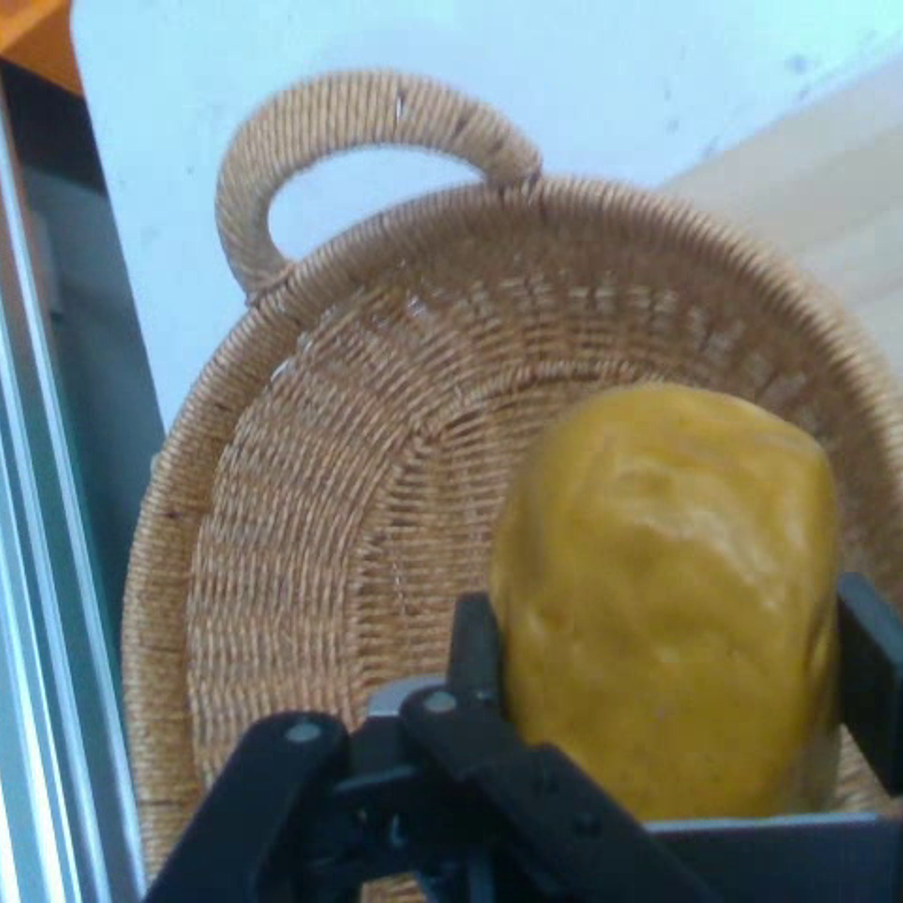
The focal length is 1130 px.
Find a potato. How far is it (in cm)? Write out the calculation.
Pixel: (668, 587)
Endpoints: (491, 602), (836, 602)
Size in pixels = 836 - 491 = 345 px
True size: about 4.9 cm
Distance = focal length * true size / size in pixels = 1130 * 4.9 / 345 = 16.0 cm
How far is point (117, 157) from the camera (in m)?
0.516
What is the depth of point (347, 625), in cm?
41.9
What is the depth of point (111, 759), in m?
0.519
